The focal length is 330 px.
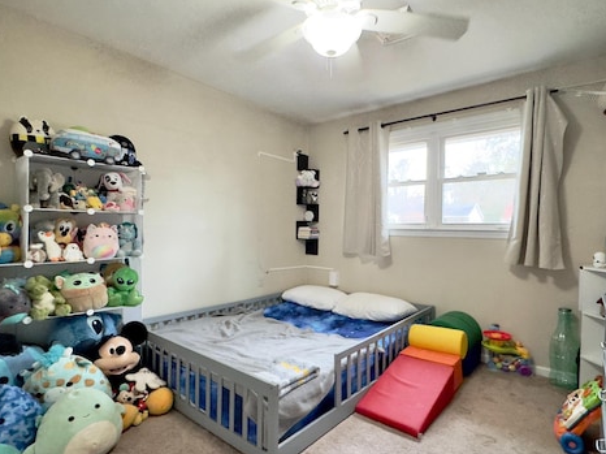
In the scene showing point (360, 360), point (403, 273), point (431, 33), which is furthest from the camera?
point (403, 273)

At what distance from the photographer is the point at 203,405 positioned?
189 centimetres

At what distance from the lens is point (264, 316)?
2991 millimetres

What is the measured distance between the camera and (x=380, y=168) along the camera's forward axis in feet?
10.4

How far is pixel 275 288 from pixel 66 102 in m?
2.35

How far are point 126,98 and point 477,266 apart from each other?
307cm

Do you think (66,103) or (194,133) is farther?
(194,133)

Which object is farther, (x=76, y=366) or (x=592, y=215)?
(x=592, y=215)

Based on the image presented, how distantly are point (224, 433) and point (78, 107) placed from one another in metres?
2.22

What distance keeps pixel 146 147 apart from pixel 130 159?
1.13 ft

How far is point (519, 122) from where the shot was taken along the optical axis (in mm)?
2557

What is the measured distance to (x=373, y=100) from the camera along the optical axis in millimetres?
3144

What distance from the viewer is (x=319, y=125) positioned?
3.82 m

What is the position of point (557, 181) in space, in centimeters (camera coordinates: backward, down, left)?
(-233, -33, -187)

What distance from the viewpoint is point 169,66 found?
104 inches

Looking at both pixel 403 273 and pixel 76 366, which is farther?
pixel 403 273

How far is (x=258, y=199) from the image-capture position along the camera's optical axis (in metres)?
3.39

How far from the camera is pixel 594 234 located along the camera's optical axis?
225cm

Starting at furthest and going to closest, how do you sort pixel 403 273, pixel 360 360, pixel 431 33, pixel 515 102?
pixel 403 273
pixel 515 102
pixel 360 360
pixel 431 33

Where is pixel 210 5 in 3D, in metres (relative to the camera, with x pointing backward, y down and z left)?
(-1.87, -1.21, 0.50)

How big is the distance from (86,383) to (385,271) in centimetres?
253

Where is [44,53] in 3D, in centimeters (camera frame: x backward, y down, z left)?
(-212, -106, 158)

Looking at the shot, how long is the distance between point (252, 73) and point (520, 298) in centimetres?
279
